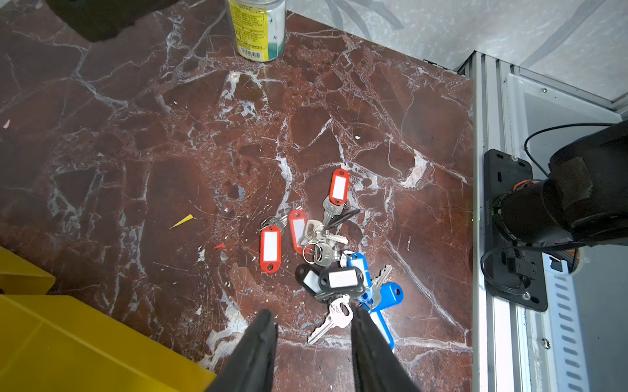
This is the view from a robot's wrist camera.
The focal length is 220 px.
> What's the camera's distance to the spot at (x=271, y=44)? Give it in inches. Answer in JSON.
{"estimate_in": 12.7}
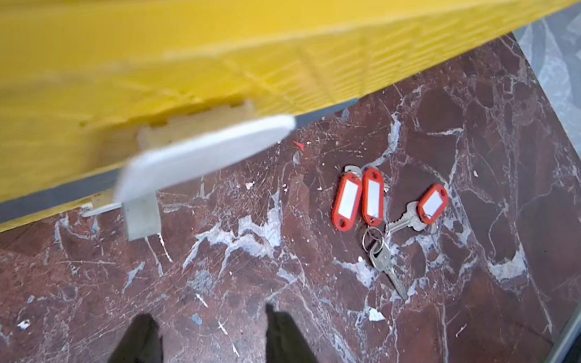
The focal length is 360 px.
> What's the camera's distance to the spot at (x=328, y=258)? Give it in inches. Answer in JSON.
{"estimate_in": 12.7}
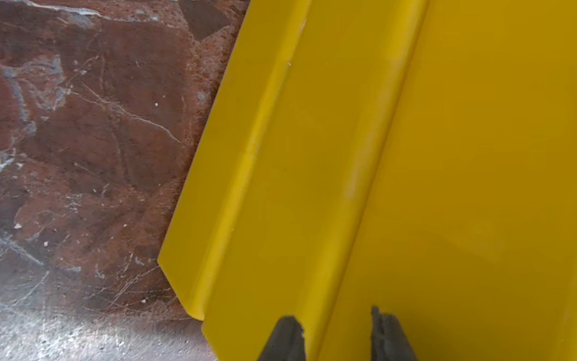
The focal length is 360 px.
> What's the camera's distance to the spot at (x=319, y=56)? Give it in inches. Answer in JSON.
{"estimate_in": 5.9}
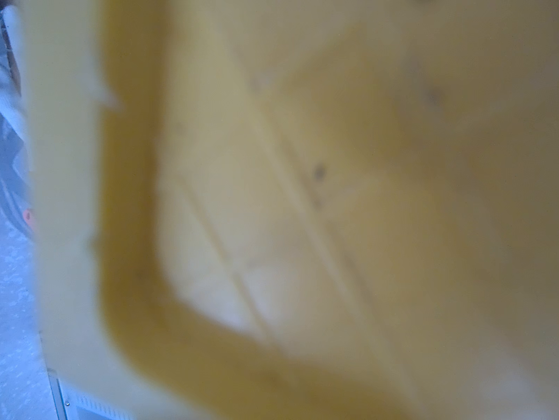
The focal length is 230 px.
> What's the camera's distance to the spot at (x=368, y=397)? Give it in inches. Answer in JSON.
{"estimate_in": 2.4}
